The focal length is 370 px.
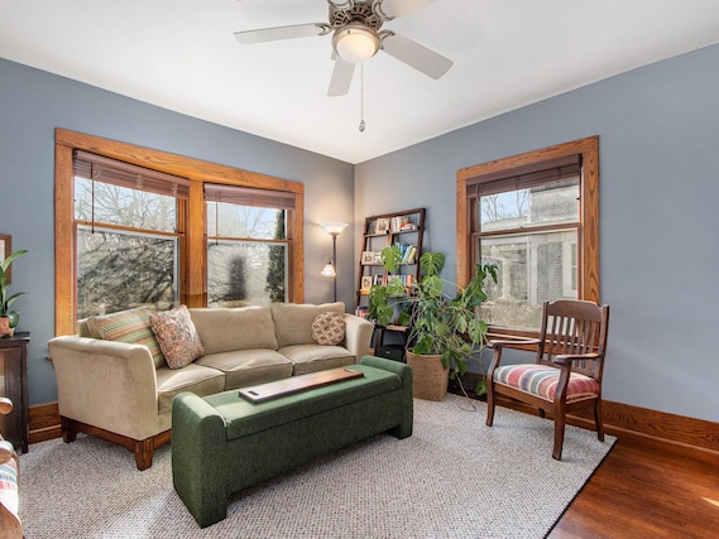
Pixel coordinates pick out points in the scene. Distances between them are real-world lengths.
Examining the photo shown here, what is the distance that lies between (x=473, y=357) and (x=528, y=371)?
41.2 inches

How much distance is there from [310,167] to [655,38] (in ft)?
11.0

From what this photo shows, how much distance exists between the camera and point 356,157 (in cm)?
492

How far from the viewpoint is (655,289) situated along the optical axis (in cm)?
278

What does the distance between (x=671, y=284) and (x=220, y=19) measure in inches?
138

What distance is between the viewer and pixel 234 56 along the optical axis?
8.65 feet

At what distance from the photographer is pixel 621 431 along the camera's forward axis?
2.85 meters

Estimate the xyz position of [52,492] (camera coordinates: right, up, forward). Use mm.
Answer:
(-1714, -1247, 2035)

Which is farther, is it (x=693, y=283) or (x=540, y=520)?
(x=693, y=283)

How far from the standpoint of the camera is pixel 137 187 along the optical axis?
133 inches

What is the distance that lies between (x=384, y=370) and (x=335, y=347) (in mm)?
936

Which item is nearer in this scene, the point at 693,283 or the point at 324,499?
the point at 324,499

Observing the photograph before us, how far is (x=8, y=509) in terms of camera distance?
3.65 ft

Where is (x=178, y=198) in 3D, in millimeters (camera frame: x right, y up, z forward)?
(-1849, 723, 3757)

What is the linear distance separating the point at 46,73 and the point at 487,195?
391cm

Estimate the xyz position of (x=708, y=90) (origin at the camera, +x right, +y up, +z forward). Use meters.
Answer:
(2.37, 1.22, 2.58)

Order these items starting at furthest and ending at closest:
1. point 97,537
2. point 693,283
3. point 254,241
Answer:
point 254,241 → point 693,283 → point 97,537

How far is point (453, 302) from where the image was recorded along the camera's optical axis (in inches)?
147

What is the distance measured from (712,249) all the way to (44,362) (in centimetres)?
486

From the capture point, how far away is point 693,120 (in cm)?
264

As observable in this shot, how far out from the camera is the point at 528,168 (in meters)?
3.47

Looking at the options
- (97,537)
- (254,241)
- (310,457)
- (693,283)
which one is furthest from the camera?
(254,241)

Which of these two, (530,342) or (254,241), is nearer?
(530,342)
